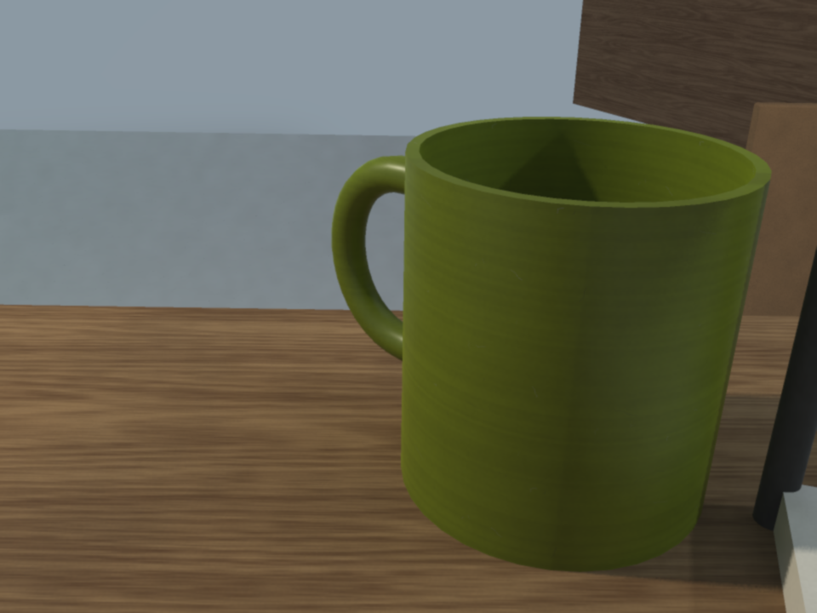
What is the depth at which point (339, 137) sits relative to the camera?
4582 millimetres

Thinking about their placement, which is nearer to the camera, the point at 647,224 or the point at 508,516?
the point at 647,224

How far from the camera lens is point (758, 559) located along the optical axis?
185 mm

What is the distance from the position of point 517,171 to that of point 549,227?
7.3 cm

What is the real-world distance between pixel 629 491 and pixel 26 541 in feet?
0.45

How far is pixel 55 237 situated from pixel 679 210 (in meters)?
3.21

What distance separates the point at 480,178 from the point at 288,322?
0.352 ft

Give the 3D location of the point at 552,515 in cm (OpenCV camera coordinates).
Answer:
(3.1, 4.5, 17.5)

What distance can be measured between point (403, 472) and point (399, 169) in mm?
78

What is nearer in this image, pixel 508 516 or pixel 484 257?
pixel 484 257

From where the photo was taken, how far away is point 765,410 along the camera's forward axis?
24.3cm

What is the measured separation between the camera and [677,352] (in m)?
0.16

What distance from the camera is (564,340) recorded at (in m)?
0.16

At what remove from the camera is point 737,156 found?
0.605ft

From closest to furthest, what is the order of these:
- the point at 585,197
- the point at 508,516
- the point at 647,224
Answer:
1. the point at 647,224
2. the point at 508,516
3. the point at 585,197

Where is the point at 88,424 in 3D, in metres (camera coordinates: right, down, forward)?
(-0.091, 0.033, 0.231)

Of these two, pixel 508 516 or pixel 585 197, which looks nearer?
pixel 508 516

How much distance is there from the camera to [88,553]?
183mm

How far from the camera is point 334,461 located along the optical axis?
217 millimetres

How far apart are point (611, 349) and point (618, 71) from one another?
538.7cm

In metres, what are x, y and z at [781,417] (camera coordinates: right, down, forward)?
(0.084, 0.025, 0.184)

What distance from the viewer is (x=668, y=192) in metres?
0.21

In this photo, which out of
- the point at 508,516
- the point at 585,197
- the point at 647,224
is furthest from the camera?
the point at 585,197
